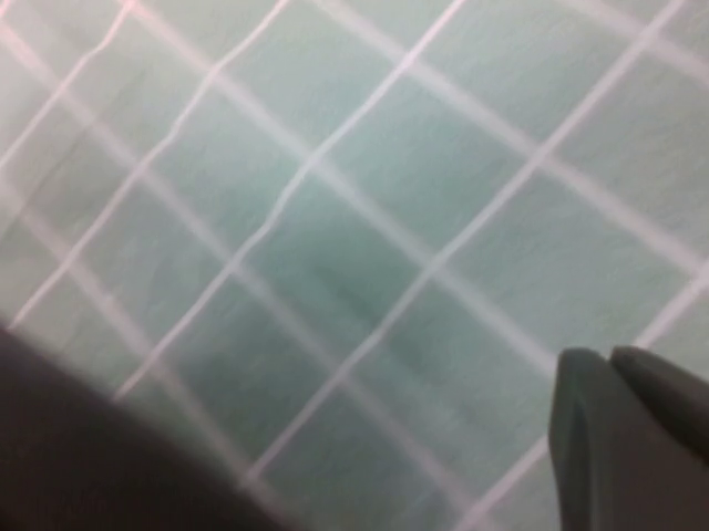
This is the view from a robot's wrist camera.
Operator: Distance to the surface at (365,127) exceeds distance to the surface at (578,254) by how much? A rough figure will do.
Robot: 38 mm
Operator: The surface at (271,399) is how far from the camera? A rough figure will do.
Robot: 243 mm
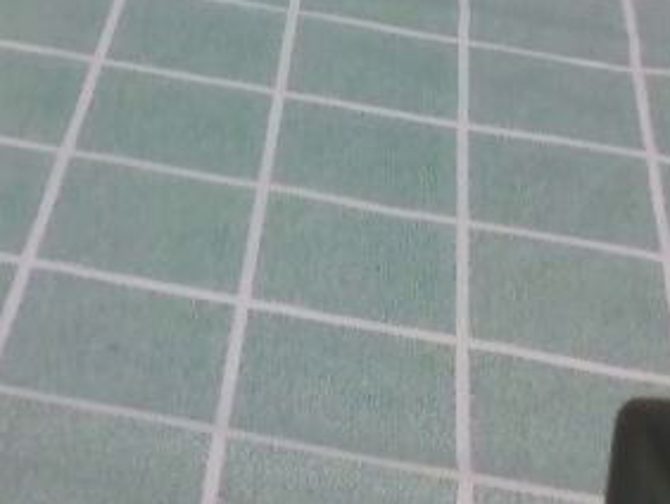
Operator: The surface at (552,84) is how far from the camera? A rough figure will do.
Robot: 400 mm
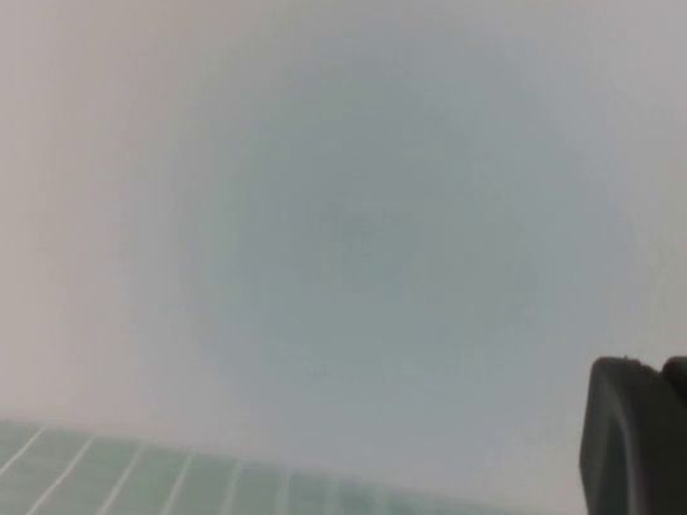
Operator: The surface at (464,286) is how far from the camera? A rough figure will do.
Robot: 738 mm
